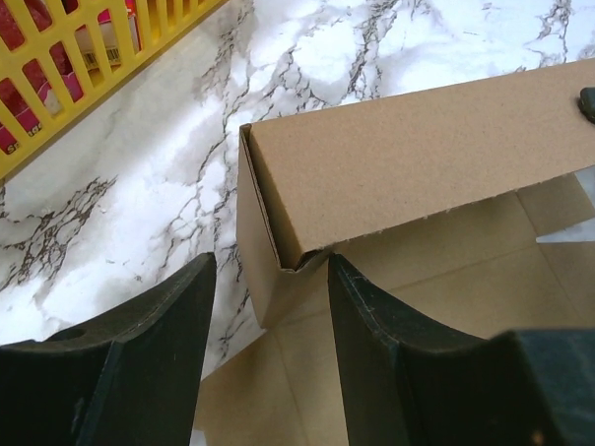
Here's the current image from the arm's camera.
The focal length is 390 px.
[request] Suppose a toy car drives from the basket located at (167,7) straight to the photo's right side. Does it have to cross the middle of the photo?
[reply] Yes.
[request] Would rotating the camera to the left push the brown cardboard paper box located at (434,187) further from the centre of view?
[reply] Yes.
